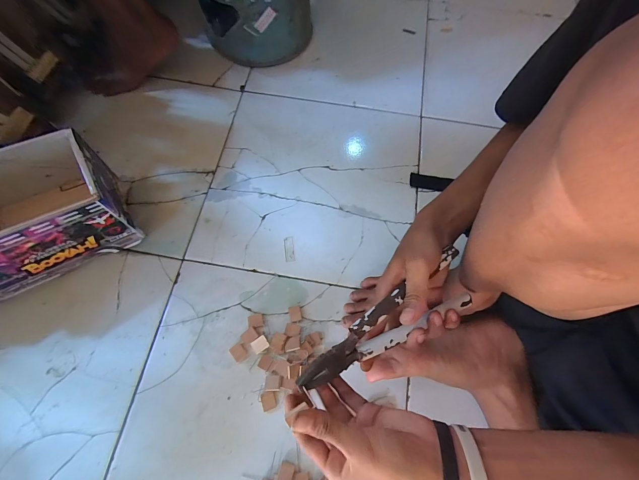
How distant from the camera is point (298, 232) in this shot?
0.523m

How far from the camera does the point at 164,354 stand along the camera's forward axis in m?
0.445

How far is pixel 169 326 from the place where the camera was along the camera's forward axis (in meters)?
0.460

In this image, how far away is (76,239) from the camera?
416 mm

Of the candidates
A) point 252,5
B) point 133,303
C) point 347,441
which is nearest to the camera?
point 347,441

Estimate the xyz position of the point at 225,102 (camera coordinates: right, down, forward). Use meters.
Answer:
(-0.209, -0.303, 0.634)

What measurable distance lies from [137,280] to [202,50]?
0.560m

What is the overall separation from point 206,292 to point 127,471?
0.254 m

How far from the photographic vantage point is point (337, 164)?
577 millimetres

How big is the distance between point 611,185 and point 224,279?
0.482m

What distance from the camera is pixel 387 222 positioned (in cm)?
53.4

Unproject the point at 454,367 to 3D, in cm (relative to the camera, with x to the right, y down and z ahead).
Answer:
(18.5, 17.4, 39.3)

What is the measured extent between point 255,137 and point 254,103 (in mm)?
97

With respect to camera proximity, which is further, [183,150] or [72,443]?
[183,150]

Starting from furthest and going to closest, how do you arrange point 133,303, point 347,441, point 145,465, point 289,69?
point 289,69, point 133,303, point 145,465, point 347,441

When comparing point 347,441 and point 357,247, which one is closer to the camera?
point 347,441

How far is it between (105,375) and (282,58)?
2.317ft

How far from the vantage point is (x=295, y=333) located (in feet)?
1.498

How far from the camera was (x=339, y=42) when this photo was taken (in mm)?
825

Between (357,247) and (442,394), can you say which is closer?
(442,394)

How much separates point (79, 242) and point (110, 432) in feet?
0.905

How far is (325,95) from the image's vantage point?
25.15 inches

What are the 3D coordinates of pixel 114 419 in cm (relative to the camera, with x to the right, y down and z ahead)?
(-29.4, 25.8, 41.2)
